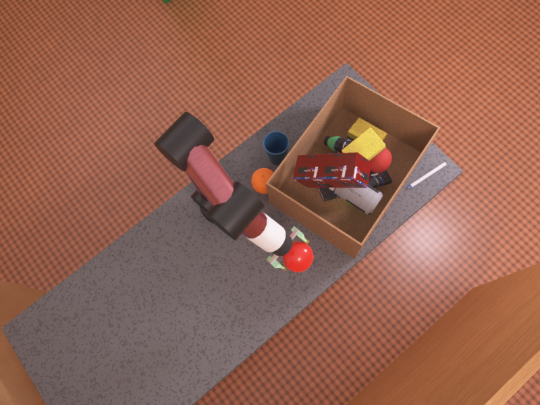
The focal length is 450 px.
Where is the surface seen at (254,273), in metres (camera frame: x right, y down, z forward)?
(-0.044, 0.204, 1.315)

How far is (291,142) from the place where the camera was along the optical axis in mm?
1438

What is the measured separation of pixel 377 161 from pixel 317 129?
209 millimetres

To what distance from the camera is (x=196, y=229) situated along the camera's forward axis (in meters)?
1.37

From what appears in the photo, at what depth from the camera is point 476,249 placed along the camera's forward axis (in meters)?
1.98

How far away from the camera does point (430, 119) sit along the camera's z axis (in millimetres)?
2186

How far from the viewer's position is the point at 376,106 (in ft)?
4.39

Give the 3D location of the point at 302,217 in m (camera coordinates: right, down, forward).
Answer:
(0.092, 0.041, 1.272)

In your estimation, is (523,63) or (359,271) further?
(523,63)

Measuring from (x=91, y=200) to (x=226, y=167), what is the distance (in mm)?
1036

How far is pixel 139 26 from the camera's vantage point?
8.112ft

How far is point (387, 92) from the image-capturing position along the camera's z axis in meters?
2.25

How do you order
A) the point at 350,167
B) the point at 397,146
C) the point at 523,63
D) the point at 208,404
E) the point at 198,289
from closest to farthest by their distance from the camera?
the point at 350,167 < the point at 198,289 < the point at 397,146 < the point at 208,404 < the point at 523,63

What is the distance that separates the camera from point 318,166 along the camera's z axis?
1.17m

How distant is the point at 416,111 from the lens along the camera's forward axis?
7.231ft

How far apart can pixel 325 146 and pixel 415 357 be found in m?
0.80

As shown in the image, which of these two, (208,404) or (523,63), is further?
(523,63)

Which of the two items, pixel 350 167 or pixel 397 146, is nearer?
pixel 350 167

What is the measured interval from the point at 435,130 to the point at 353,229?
35.9cm

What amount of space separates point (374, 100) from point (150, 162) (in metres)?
1.26

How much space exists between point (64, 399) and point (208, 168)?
0.81 metres

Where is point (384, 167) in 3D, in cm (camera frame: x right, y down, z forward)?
(31.9, -9.9, 126.9)

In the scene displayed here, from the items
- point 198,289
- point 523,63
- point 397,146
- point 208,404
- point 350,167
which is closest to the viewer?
point 350,167
